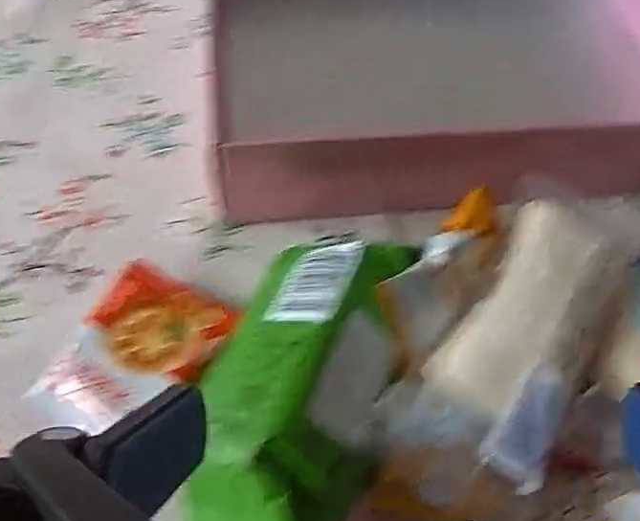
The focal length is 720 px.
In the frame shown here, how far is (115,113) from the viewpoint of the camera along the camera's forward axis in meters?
0.334

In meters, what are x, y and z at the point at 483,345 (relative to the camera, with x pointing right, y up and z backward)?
(0.049, -0.026, -0.209)

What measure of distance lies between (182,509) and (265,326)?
0.227 feet

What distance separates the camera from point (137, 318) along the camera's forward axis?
25.3 centimetres

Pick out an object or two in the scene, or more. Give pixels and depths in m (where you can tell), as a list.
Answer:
- empty pink box (478, 151): 0.270 m
- clear-wrapped white bar (517, 333)
- green packet (297, 400): 0.197 m
- orange-and-white packet (143, 343): 0.247 m

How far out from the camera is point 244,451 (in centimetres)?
19.0

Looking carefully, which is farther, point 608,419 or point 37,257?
point 37,257

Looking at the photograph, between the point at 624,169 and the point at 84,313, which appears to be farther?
the point at 624,169

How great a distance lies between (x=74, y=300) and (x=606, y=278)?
0.200 m

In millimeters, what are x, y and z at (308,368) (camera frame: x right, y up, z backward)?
(-4, -31, -203)

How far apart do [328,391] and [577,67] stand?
26.1 cm

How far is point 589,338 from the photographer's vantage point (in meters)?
0.212

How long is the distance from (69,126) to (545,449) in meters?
0.259

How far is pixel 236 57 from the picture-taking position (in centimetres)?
35.6

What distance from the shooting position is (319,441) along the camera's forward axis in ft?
0.635

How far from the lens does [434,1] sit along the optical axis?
39.7 centimetres

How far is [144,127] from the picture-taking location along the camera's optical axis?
32.8cm

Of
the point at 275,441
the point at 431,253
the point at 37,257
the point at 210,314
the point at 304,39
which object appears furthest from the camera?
the point at 304,39
